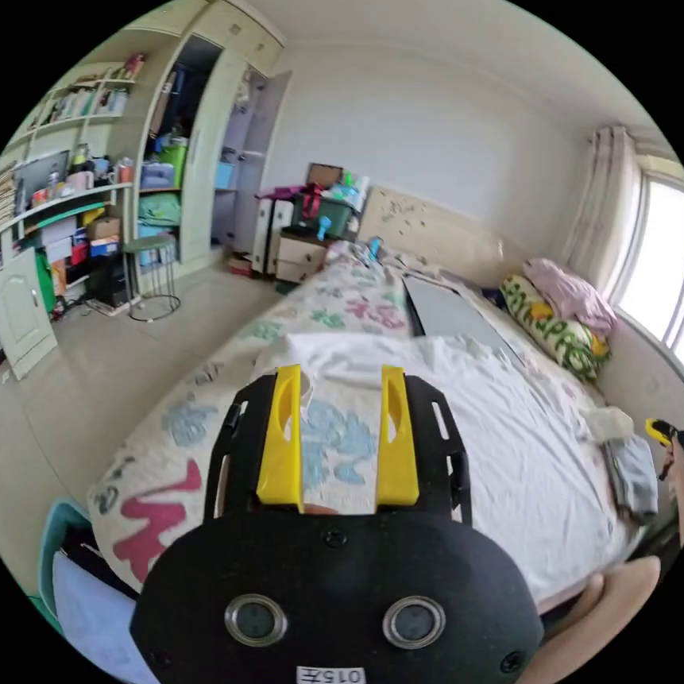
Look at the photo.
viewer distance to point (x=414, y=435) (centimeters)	8
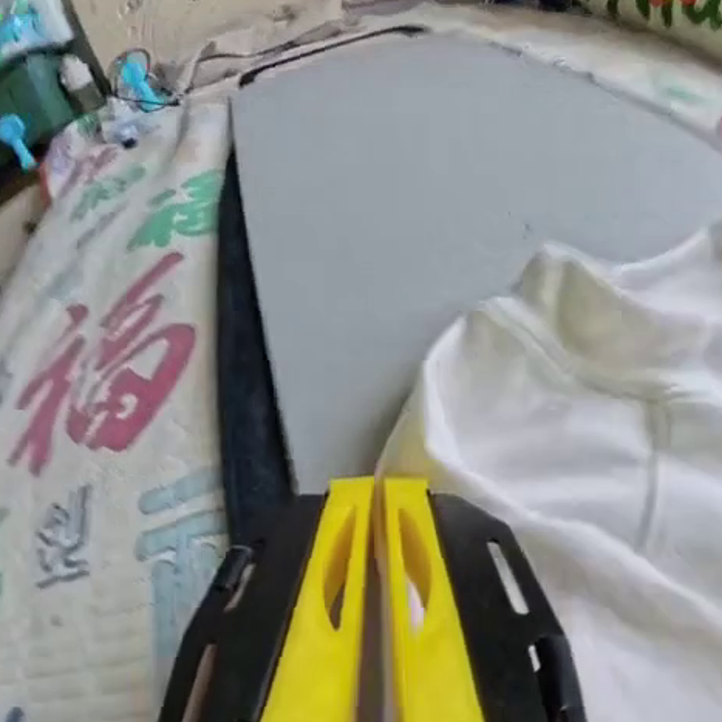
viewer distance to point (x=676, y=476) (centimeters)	16
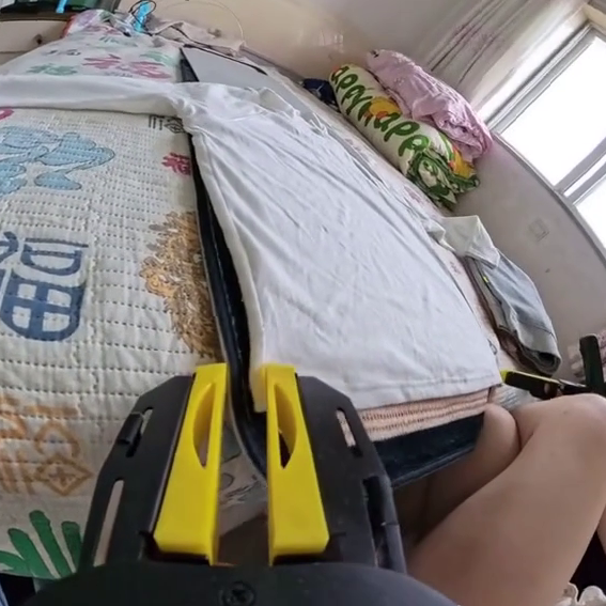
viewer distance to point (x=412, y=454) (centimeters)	27
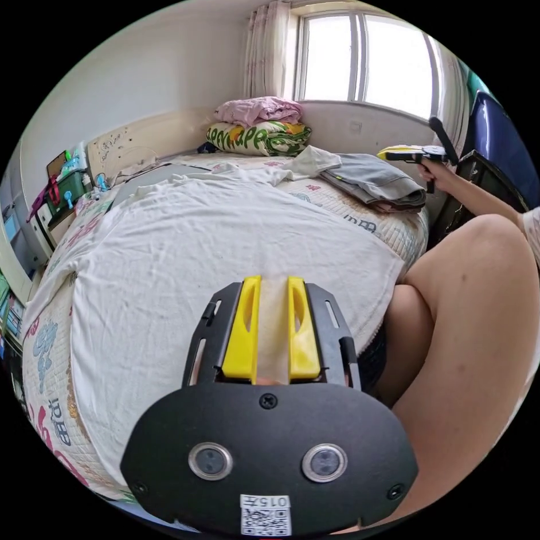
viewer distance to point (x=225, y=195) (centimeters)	38
